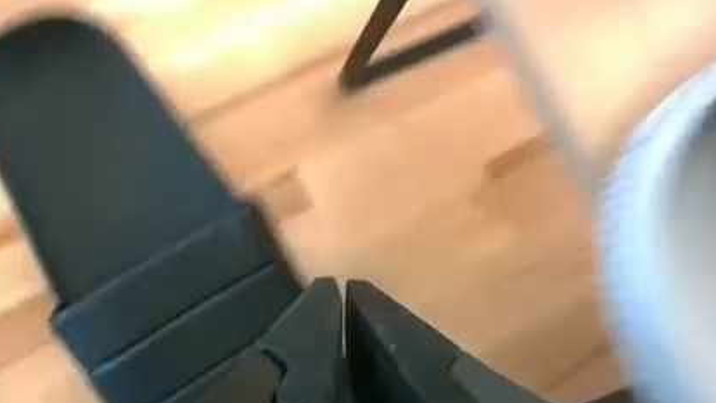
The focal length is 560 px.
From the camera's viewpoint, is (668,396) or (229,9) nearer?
(668,396)

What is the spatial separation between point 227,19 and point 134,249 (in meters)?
0.149

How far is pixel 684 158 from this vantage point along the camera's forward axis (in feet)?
0.514

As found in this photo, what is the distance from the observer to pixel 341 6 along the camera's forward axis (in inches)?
13.72

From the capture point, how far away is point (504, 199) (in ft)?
1.143

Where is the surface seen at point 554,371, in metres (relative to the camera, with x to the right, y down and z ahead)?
(0.110, 0.097, 0.332)

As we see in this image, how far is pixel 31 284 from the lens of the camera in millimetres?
266

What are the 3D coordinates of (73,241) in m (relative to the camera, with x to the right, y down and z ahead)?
(-0.141, 0.020, 0.262)

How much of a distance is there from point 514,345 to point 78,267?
0.787 ft

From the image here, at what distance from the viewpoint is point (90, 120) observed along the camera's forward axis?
0.278 m

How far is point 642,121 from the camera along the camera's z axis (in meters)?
0.182

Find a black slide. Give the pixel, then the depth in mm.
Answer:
[108, 199], 271 mm

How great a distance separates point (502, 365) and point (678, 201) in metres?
0.189

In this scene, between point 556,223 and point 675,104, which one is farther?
point 556,223

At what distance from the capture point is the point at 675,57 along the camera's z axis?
19.0 centimetres

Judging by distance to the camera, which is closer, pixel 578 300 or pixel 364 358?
pixel 364 358

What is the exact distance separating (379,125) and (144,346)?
18.1 cm

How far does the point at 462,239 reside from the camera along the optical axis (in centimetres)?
33.5
